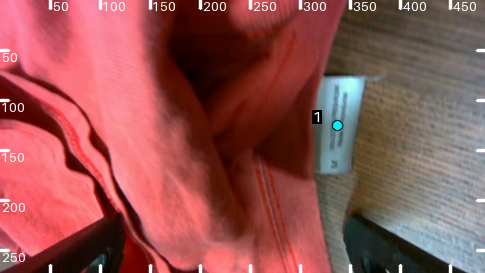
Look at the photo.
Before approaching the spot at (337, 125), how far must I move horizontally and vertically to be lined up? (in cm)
Roughly 3.2 centimetres to the right and 4.0 centimetres up.
